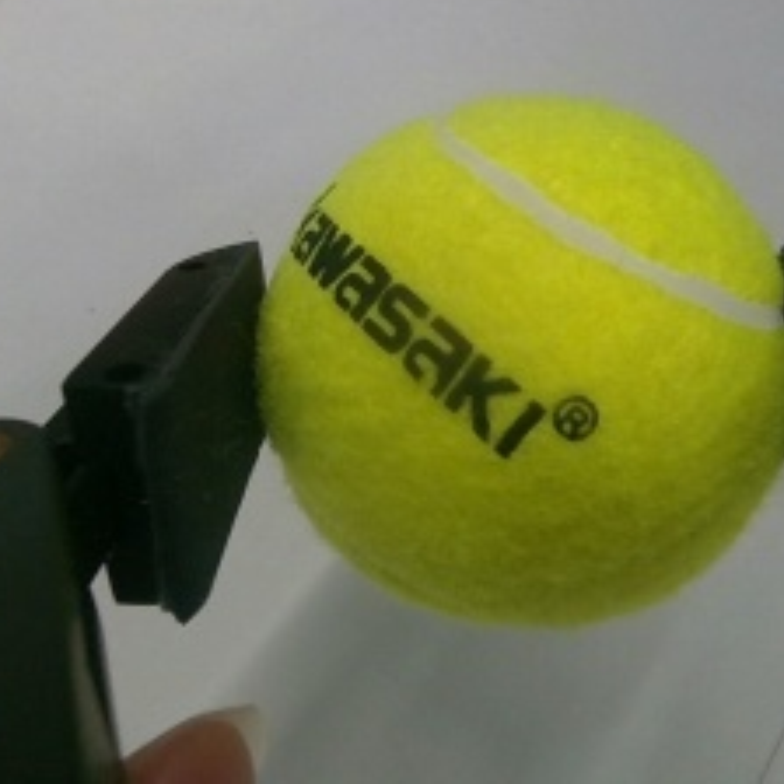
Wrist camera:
### How wide is the tennis ball, so I know how far to open the claw? A rough figure will do. Tell me briefly.
Roughly 7 centimeters.

### how far away is the tennis ball from the camera in this shot
A rough figure will do. Tell me briefly.
Around 8 centimeters.

